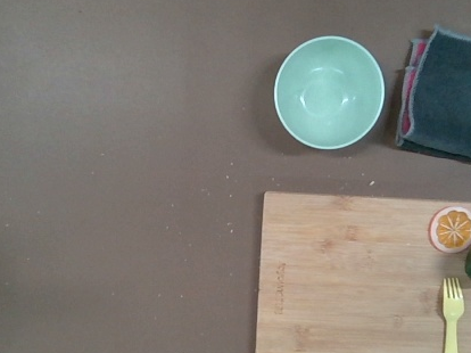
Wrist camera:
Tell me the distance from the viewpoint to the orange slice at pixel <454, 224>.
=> ~531 mm
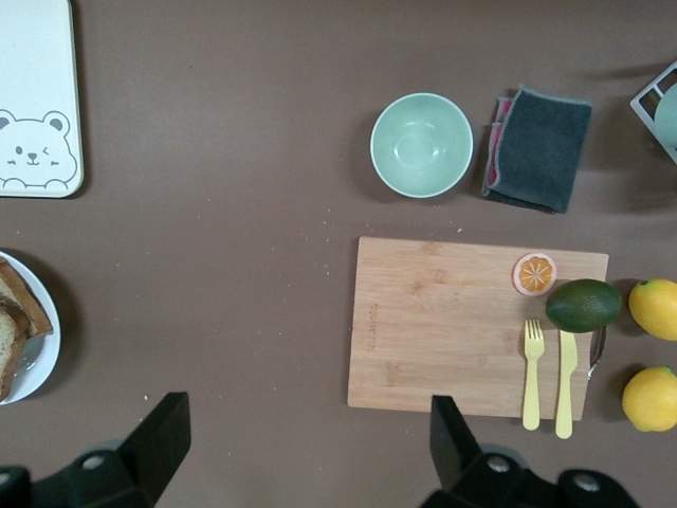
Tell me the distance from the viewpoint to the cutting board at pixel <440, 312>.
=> ~546 mm
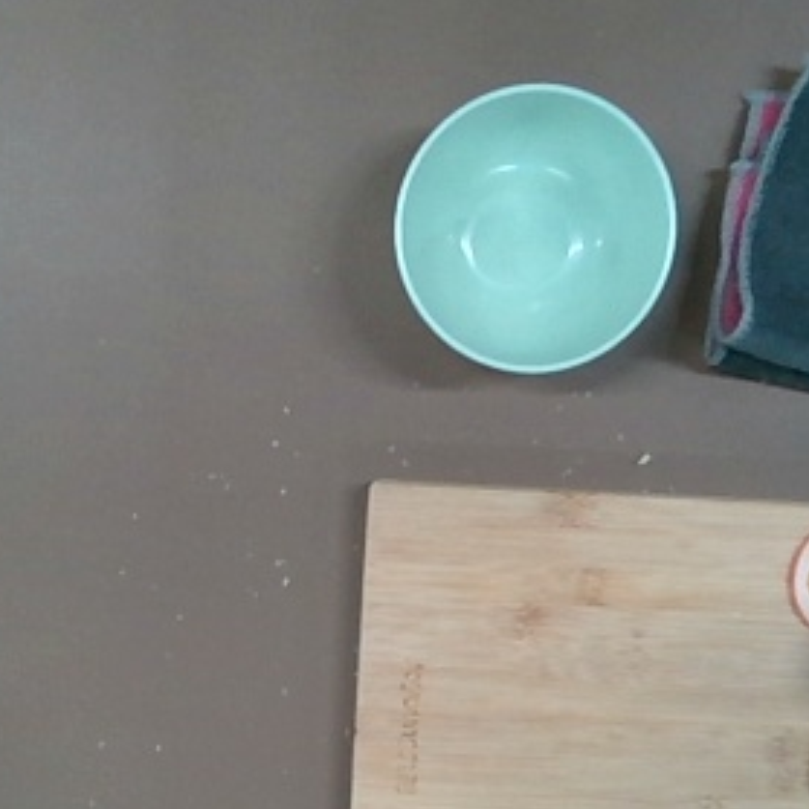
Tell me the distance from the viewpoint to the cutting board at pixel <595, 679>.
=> ~547 mm
